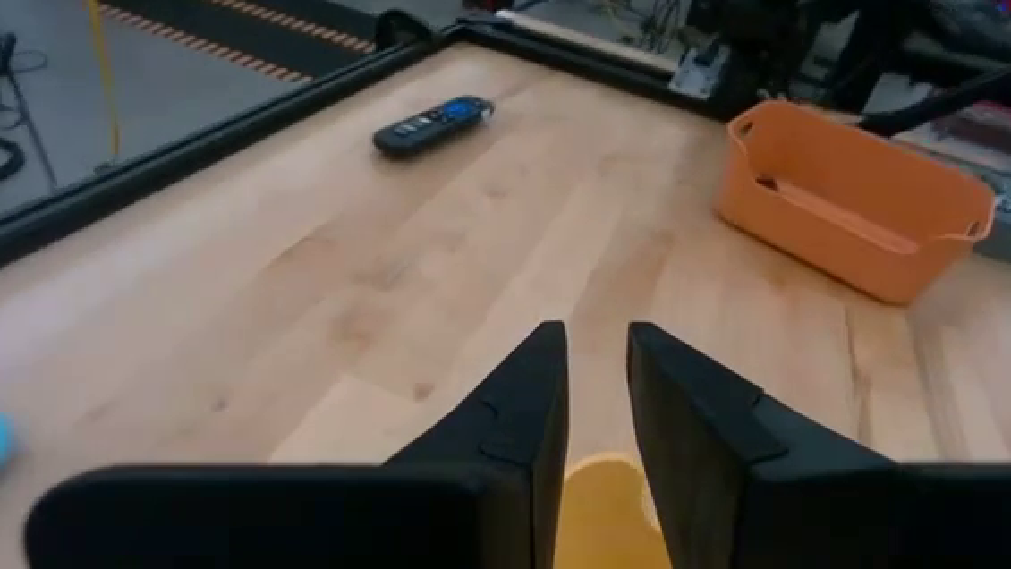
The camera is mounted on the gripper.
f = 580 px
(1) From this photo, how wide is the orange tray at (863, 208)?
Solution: Something like 18.3 centimetres.
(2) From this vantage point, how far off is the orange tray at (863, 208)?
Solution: Approximately 55.3 centimetres.
